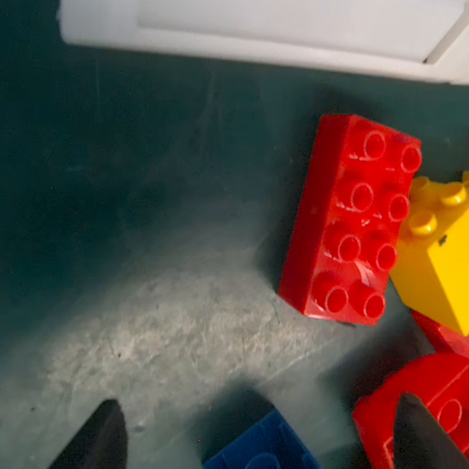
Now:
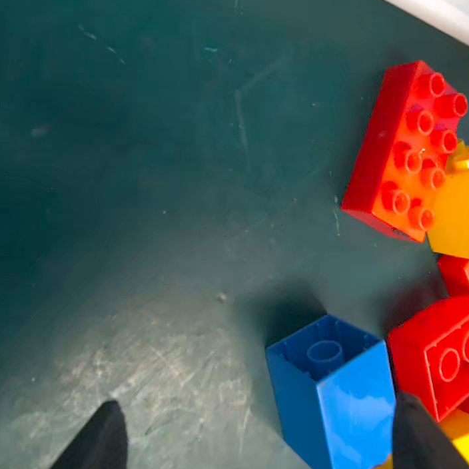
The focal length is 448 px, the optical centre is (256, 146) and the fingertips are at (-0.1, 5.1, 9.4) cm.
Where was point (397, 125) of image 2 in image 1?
[328, 203]
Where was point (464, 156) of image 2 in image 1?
[420, 219]
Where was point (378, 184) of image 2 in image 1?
[309, 279]
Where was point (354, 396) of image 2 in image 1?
out of view
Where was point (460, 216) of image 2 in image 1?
[422, 284]
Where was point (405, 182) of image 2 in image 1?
[342, 271]
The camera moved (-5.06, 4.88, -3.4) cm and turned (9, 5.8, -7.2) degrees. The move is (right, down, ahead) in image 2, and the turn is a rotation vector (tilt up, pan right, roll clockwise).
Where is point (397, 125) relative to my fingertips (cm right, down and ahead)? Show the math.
In image 1: (328, 203)
Lens distortion: small
Corrected for the turn = (328, 203) rotated by (-9, -5.8, 7.2) degrees = (271, 282)
Shift in y = 282 - 125 = 157 px
Pixels from centre = 282 - 146 = 136 px
Depth = (focal length * move down - pixels from centre * move ahead) / shift = (448 * 4.88 - 136 * (-3.4)) / 157 = (2186.24 - (-462.4)) / 157 = 2648.64 / 157 = 16.9 cm
Right of the camera = (x - centre x) * depth / focal length = (397 - 256) * 16.9 / 448 = 5.3 cm
Down from the camera = (y - centre y) * depth / focal length = (125 - 146) * 16.9 / 448 = -0.8 cm
Offset = (right, down, depth) - fingertips = (5.3, -0.8, 16.9) - (-0.1, 5.1, 9.4) = (5.4, -5.9, 7.5) cm
Would closing now pinch that exact spot? no
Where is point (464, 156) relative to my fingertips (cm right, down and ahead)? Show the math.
In image 1: (420, 219)
Lens distortion: small
Corrected for the turn = (420, 219) rotated by (-9, -5.8, 7.2) degrees = (361, 308)
Shift in y = 308 - 156 = 152 px
Pixels from centre = 308 - 146 = 162 px
Depth = (focal length * move down - pixels from centre * move ahead) / shift = (448 * 4.88 - 162 * (-3.4)) / 152 = (2186.24 - (-550.8)) / 152 = 2737.04 / 152 = 18.0 cm
Right of the camera = (x - centre x) * depth / focal length = (464 - 256) * 18.0 / 448 = 8.4 cm
Down from the camera = (y - centre y) * depth / focal length = (156 - 146) * 18.0 / 448 = 0.4 cm
Offset = (right, down, depth) - fingertips = (8.4, 0.4, 18.0) - (-0.1, 5.1, 9.4) = (8.5, -4.7, 8.6) cm
Would closing now pinch that exact spot? no
